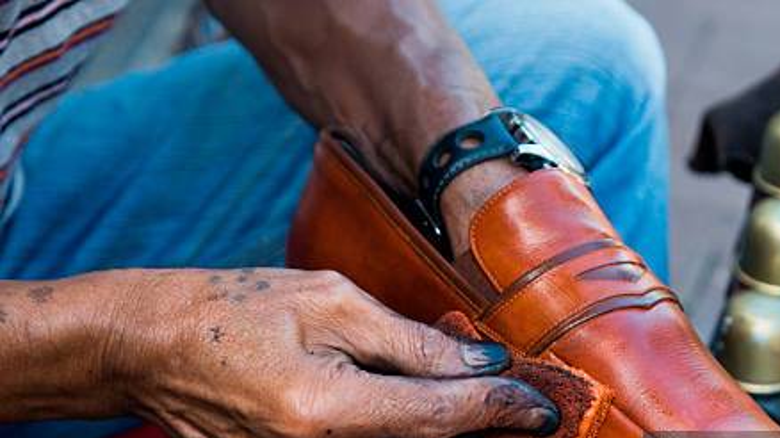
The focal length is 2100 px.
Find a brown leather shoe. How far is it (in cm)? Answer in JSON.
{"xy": [588, 332], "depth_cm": 81.1}
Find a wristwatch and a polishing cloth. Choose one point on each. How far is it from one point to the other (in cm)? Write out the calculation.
Wristwatch: pixel (490, 146), depth: about 86.9 cm
Polishing cloth: pixel (572, 408), depth: about 79.9 cm
Difference in the image plane: about 11.2 cm
Depth difference = 86.9 - 79.9 = 7.0 cm
Distance = sqrt(difference in the image plane^2 + depth difference^2) = sqrt(11.2^2 + 7.0^2) = 13.2 cm
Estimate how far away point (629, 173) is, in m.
1.032
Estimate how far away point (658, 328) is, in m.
0.817
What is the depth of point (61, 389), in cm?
82.1
